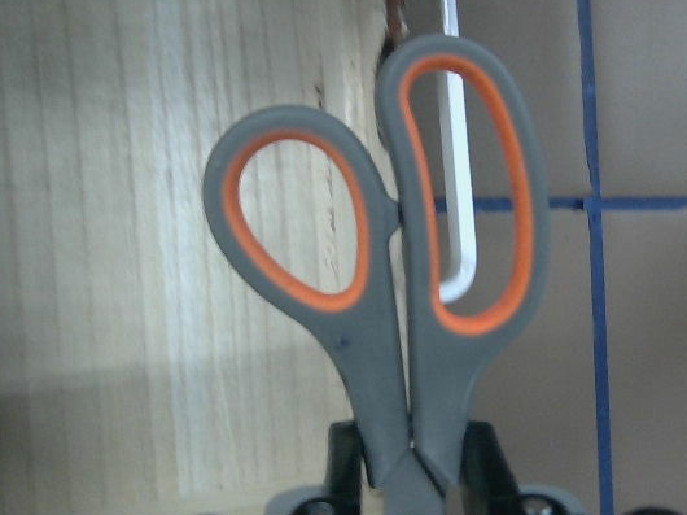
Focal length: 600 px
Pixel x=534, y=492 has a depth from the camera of 11.9 centimetres.
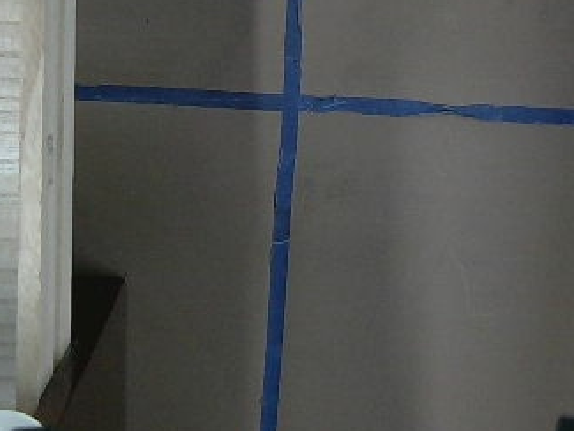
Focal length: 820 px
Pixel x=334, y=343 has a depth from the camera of 51.3 centimetres.
